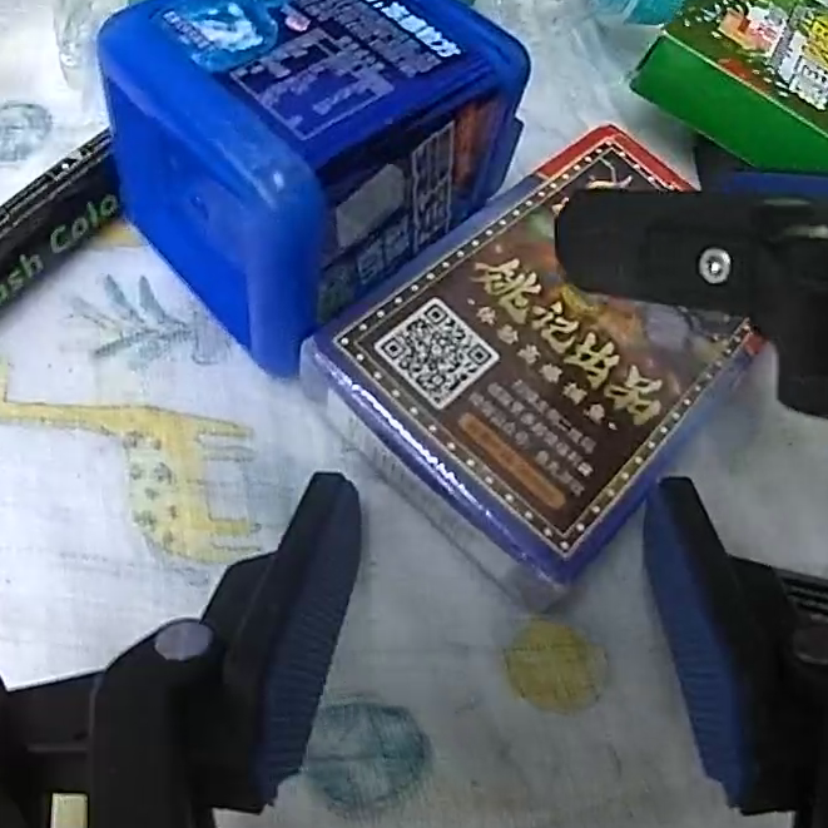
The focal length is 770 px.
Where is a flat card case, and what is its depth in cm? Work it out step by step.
Pixel: (535, 361)
Edges: (449, 238), (680, 444)
Apparent size = √((680 − 449)² + (444 − 238)²) = 310 px
Real size ≈ 5.3 cm
Distance = focal length × real size ÷ apparent size = 770 × 5.3 ÷ 310 = 13.2 cm
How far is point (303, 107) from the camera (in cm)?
9.8
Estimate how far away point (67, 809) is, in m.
0.08
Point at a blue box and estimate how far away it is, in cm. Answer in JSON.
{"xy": [310, 135], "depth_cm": 9.6}
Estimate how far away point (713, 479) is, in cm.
14.1
